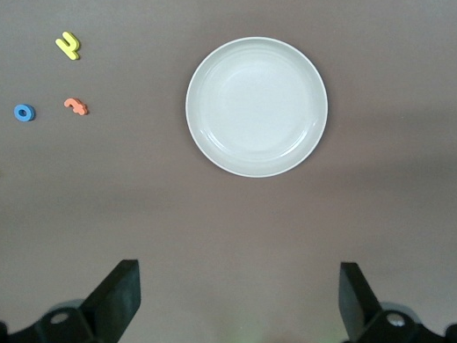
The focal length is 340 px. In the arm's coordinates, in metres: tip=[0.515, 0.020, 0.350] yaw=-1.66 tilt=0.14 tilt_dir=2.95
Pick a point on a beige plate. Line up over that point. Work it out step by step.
Beige plate: pixel (257, 107)
Going straight down, the gripper lands at: (258, 126)
Offset right in the image ≈ -0.001 m
Offset up in the image ≈ 0.028 m
Image right, in the arm's axes = (cos(yaw), sin(yaw)) = (cos(-1.66), sin(-1.66)) = (-0.089, -0.996)
Image up, in the arm's axes = (-sin(yaw), cos(yaw)) = (0.996, -0.089)
Move = offset right × image right + offset up × image up = -0.001 × (-0.089, -0.996) + 0.028 × (0.996, -0.089) = (0.028, -0.001) m
Goal = tip + move = (0.515, 0.020) + (0.028, -0.001) = (0.543, 0.019) m
Distance to move = √(0.028² + (-0.001)²) = 0.028 m
Already lined up (within 0.02 m)? 0.028 ≥ 0.02, so no
